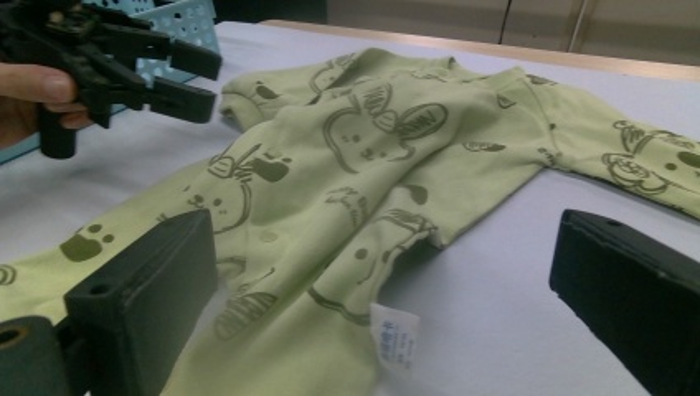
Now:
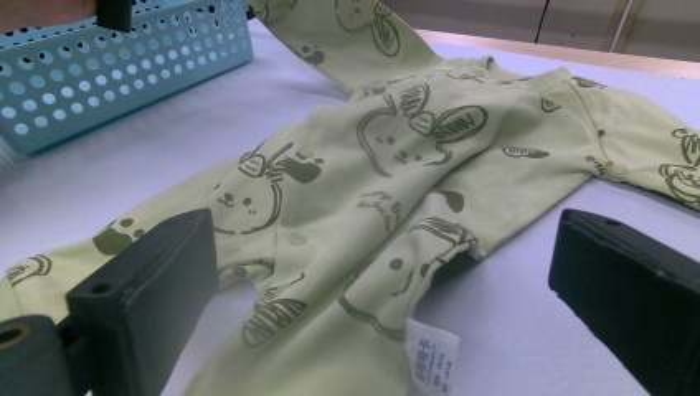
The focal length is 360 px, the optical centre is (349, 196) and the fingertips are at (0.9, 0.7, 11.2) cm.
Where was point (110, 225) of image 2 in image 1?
[77, 232]
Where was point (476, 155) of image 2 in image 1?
[438, 151]
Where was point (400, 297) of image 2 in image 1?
[365, 284]
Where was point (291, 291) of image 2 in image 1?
[262, 285]
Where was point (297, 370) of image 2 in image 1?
[271, 360]
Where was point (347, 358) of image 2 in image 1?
[318, 346]
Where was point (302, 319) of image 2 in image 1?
[274, 311]
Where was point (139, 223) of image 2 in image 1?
[108, 228]
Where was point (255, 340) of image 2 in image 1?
[227, 333]
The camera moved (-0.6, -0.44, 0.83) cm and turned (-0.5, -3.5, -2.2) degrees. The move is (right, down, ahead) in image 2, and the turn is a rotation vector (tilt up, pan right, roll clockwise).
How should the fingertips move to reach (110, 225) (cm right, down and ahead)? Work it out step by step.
Same point in image 1: (77, 232)
Lens distortion: small
Without the rotation = (77, 232) rotated by (0.5, 3.5, 2.2) degrees = (109, 218)
Disparity in y = 218 - 225 = -7 px, too small to triangulate
Depth: about 22.6 cm
Right of the camera: about -15.2 cm
Down from the camera: about 1.8 cm
Offset = (right, down, depth) - fingertips = (-15.2, 1.8, 22.6) - (0.9, 0.7, 11.2) = (-16.1, 1.1, 11.4) cm
Between the fingers? no
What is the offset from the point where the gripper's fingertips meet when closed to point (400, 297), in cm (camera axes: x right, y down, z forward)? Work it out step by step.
Same point in image 1: (365, 284)
Lens distortion: small
Without the rotation = (365, 284) rotated by (0.5, 3.5, 2.2) degrees = (384, 282)
Disparity in x = 384 - 400 = -16 px
Pixels from centre = 384 - 349 = 35 px
Depth = (focal length * move right - pixels from centre * move ahead) / disparity = (360 * (-0.6) - 35 * 0.83) / (-16) = (-216 - 29.05) / (-16) = -245.05 / (-16) = 15.3 cm
Right of the camera = (x - centre x) * depth / focal length = (400 - 349) * 15.3 / 360 = 2.2 cm
Down from the camera = (y - centre y) * depth / focal length = (297 - 196) * 15.3 / 360 = 4.3 cm
Offset = (right, down, depth) - fingertips = (2.2, 4.3, 15.3) - (0.9, 0.7, 11.2) = (1.3, 3.6, 4.1) cm
Between the fingers? no
